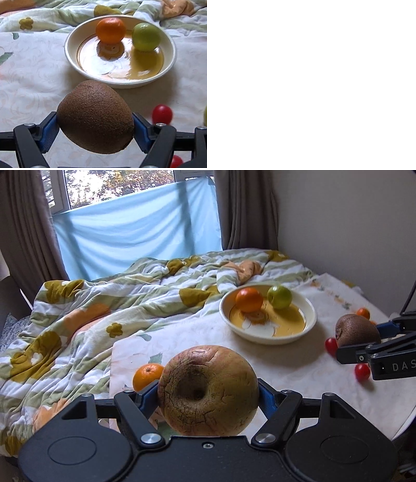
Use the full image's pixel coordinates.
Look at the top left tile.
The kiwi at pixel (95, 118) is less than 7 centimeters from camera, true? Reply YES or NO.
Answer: NO.
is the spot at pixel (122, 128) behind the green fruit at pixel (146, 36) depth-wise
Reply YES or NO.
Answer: NO.
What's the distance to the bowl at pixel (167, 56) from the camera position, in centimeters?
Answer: Roughly 31.9 centimeters.
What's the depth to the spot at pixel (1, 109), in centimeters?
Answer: Roughly 26.7 centimeters.
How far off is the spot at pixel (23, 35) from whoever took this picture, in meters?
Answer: Roughly 0.402 meters.
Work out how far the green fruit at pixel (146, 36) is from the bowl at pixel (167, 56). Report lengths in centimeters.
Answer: Roughly 5.1 centimeters.
